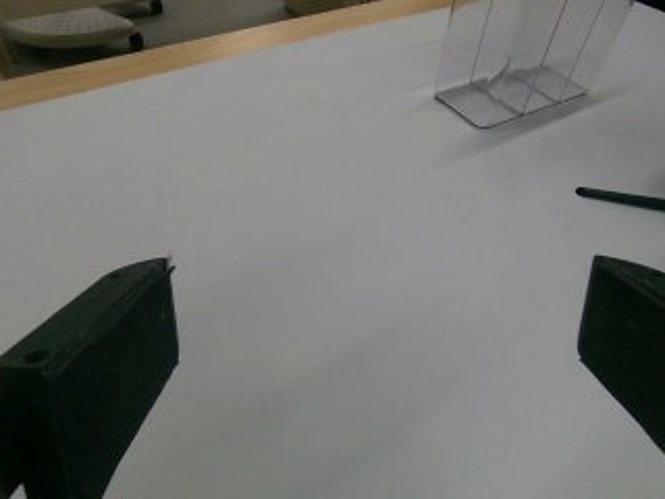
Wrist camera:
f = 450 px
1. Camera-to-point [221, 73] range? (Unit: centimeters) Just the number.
38.0
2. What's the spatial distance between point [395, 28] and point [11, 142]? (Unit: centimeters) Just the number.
35.4
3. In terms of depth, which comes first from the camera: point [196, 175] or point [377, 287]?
point [377, 287]
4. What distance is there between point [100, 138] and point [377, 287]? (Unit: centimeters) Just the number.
22.4
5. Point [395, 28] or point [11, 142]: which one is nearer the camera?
point [11, 142]
